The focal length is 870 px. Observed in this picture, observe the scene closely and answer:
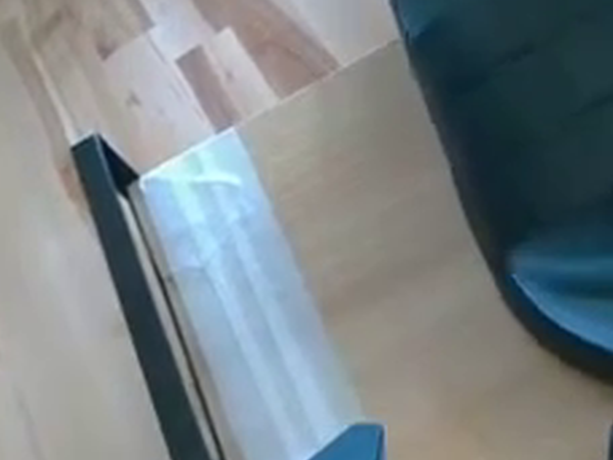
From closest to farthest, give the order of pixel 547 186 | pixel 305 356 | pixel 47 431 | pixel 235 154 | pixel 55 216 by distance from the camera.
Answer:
pixel 547 186 → pixel 305 356 → pixel 235 154 → pixel 47 431 → pixel 55 216

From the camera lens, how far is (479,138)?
25.5cm

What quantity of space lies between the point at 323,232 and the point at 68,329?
0.267 m

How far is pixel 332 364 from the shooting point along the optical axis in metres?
0.295

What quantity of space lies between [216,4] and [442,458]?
0.444m

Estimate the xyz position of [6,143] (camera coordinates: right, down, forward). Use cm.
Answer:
(-20.3, -5.7, 63.9)

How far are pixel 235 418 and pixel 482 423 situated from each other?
0.085 m

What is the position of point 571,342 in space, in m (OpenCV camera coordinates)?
(0.080, 0.034, 0.254)

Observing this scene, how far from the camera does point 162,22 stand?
64.3 centimetres

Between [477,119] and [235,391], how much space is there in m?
0.124

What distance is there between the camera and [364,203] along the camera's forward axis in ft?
1.057

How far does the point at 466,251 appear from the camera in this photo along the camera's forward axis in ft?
0.976

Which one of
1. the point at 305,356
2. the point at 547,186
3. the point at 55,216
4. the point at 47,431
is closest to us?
the point at 547,186

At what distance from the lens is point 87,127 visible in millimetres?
618

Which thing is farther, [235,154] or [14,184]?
[14,184]

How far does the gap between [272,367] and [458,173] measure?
93mm

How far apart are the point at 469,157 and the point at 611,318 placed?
6.5 cm

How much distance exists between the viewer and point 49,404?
0.515m

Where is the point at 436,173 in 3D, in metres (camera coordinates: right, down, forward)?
(0.048, -0.020, 0.317)

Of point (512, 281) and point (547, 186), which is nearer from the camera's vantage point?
point (547, 186)

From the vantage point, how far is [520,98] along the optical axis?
0.246 metres

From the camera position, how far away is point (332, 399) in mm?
289
